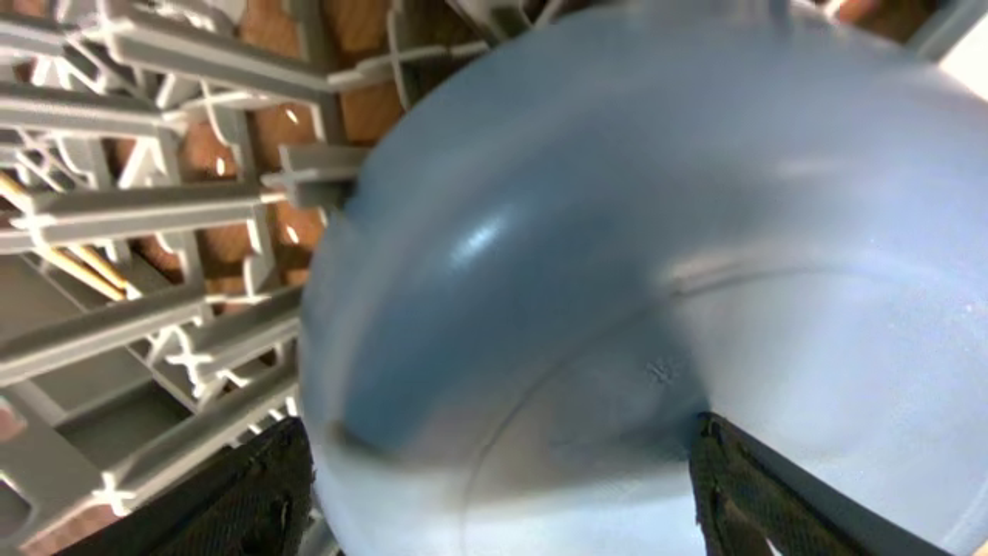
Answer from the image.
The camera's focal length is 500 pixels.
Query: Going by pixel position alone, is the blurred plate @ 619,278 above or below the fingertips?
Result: above
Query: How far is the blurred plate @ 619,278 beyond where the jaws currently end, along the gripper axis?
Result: about 0.8 cm
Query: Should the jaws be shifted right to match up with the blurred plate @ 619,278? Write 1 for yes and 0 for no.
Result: 1
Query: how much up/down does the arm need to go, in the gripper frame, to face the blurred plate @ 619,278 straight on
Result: 3.4 cm up
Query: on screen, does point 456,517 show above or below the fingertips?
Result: below
